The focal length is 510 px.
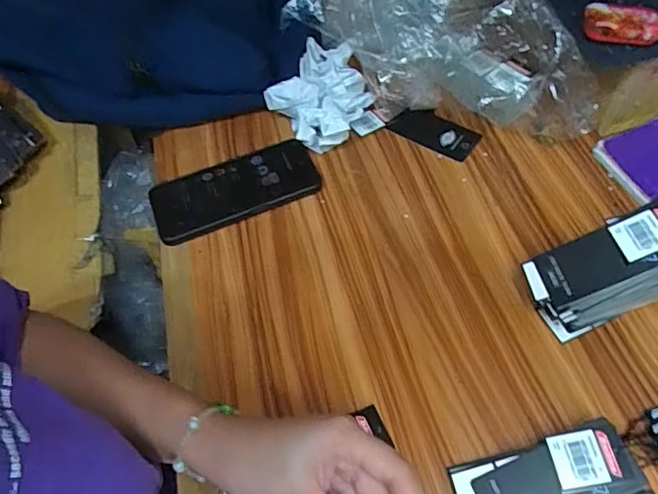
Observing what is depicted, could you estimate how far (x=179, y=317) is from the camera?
472 mm

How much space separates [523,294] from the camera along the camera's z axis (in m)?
0.449

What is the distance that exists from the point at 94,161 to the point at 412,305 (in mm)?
387

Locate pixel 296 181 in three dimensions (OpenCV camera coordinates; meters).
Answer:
(-0.033, -0.069, 0.532)

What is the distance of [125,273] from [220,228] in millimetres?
164

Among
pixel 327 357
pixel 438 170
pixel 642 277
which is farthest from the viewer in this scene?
pixel 438 170

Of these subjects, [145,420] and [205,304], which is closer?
[145,420]

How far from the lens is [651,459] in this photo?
35.6 cm

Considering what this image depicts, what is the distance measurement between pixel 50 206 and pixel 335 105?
0.313m

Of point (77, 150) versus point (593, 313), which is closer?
point (593, 313)

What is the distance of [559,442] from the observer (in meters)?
0.355

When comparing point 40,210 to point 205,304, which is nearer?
point 205,304

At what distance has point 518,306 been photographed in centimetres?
44.8

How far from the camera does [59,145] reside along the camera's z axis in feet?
1.960

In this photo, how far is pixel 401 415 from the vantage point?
40.3 centimetres

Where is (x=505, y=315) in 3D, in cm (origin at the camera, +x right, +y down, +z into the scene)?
(15.9, 6.2, 44.9)

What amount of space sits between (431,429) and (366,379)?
65mm

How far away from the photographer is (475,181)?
0.537m

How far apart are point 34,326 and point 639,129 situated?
23.44 inches

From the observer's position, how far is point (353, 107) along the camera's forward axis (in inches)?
22.55

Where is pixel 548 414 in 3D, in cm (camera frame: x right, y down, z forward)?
(17.1, 13.0, 38.8)

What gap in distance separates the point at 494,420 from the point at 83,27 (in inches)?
25.76

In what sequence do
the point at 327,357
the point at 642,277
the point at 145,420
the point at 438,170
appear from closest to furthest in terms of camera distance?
1. the point at 145,420
2. the point at 642,277
3. the point at 327,357
4. the point at 438,170
